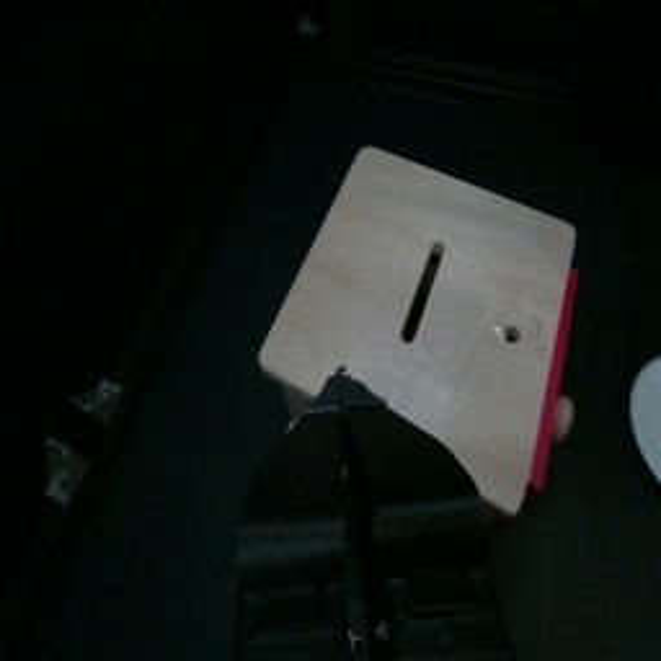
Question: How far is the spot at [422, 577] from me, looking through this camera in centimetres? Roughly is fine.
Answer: 7 cm

